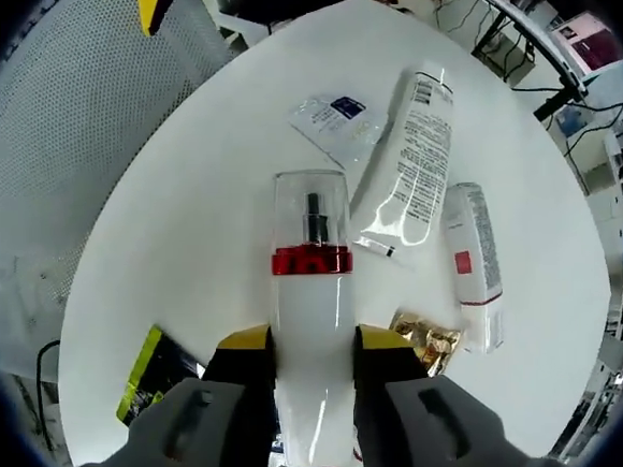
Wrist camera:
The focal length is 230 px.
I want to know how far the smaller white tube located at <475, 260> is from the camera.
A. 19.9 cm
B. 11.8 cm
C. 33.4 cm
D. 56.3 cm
B
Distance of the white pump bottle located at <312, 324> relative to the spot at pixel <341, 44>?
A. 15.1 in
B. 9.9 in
B
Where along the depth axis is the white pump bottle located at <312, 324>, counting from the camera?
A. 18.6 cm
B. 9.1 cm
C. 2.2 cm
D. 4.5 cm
B
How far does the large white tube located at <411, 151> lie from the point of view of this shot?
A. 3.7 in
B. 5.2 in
B
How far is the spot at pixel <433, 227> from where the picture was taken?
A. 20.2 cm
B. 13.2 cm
B
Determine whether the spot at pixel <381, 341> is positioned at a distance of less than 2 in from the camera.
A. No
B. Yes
A
